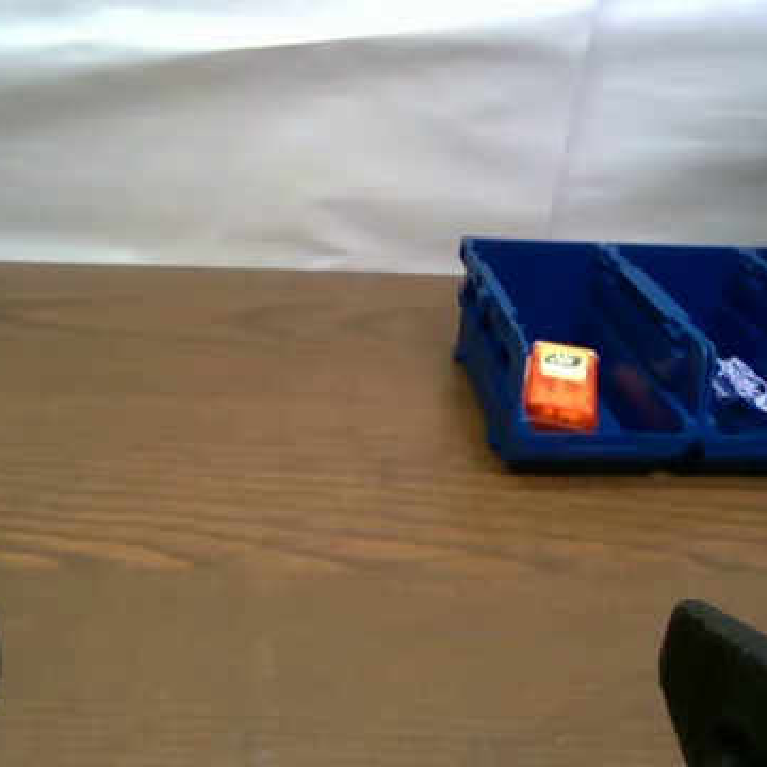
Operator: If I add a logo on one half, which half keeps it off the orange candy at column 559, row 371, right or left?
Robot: left
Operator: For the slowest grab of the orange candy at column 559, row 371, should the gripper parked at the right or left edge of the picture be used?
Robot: left
